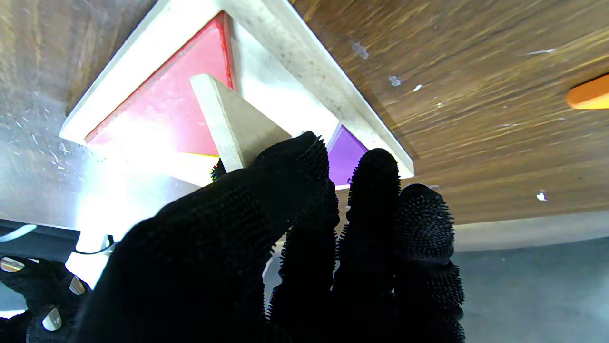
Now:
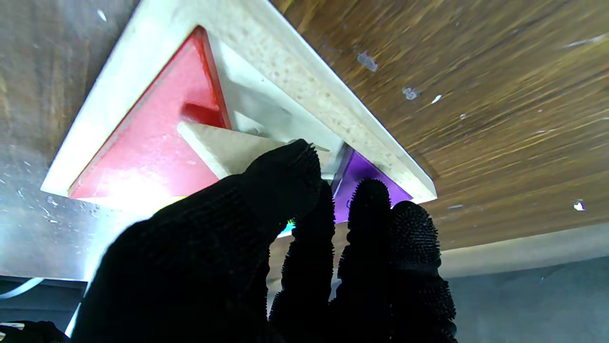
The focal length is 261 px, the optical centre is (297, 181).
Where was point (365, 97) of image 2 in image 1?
[356, 80]
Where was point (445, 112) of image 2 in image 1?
[424, 100]
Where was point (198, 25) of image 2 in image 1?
[222, 10]
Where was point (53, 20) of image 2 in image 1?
out of view
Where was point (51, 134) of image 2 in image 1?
[74, 85]
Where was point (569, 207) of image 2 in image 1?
[532, 196]
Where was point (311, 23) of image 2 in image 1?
[315, 14]
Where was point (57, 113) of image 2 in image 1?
[84, 66]
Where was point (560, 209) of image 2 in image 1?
[525, 198]
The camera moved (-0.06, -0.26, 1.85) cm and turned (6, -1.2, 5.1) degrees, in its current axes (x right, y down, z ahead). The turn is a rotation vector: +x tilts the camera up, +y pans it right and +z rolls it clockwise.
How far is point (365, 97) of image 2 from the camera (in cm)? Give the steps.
In image 1: (356, 80)
Lens distortion: small
Without the rotation = (356, 80) rotated by (-6, 1.2, -5.1) degrees = (352, 105)
Shift in x = 352 - 365 = -13 px
Pixels from centre = 352 - 297 = 55 px
Depth = (focal length · move right - pixels from centre · move ahead) / shift = (261 · (-0.06) - 55 · 1.85) / (-13) = (-15.66 - 101.75) / (-13) = -117.41 / (-13) = 9.0 cm
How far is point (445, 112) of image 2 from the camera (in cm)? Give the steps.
In image 1: (424, 100)
Lens distortion: small
Without the rotation = (424, 100) rotated by (-6, 1.2, -5.1) degrees = (421, 118)
Shift in x = 421 - 445 = -24 px
Pixels from centre = 421 - 297 = 124 px
Depth = (focal length · move right - pixels from centre · move ahead) / shift = (261 · (-0.06) - 124 · 1.85) / (-24) = (-15.66 - 229.4) / (-24) = -245.06 / (-24) = 10.2 cm
